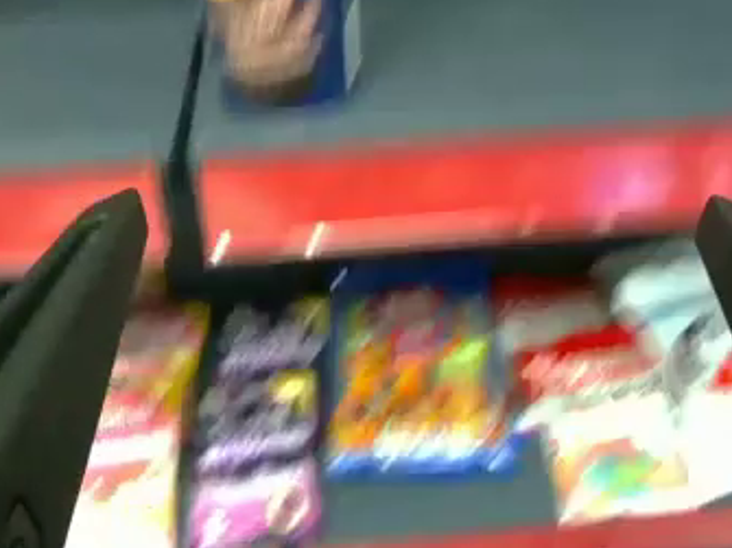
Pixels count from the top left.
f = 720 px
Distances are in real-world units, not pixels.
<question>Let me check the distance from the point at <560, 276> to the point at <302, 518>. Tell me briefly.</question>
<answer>That's roughly 36.8 centimeters.</answer>
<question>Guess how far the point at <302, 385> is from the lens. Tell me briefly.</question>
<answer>Around 67.8 centimeters.</answer>
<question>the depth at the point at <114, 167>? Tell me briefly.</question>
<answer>Roughly 29.6 centimeters from the viewpoint.</answer>
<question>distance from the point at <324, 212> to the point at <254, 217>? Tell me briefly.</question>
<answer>Around 3.0 centimeters, point to point.</answer>
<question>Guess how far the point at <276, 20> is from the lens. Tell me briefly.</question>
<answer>The depth is 27.7 centimeters.</answer>
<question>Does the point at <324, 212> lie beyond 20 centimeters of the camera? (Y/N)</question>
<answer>Y</answer>
